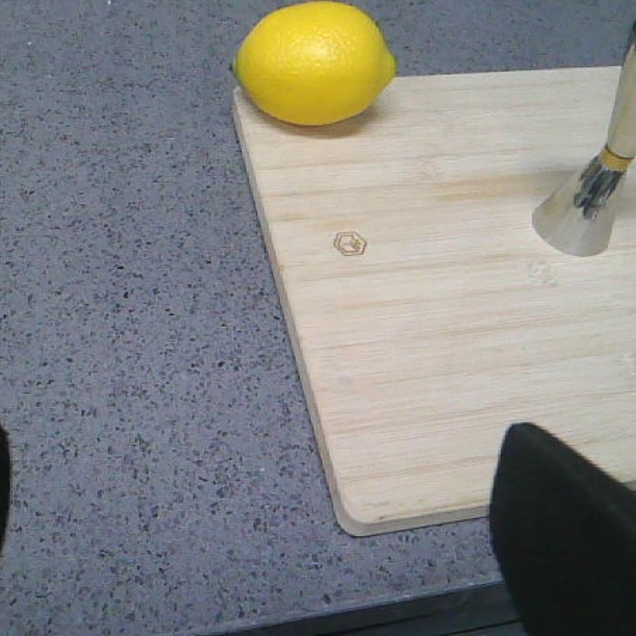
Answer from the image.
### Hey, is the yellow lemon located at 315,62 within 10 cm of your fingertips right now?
Nope

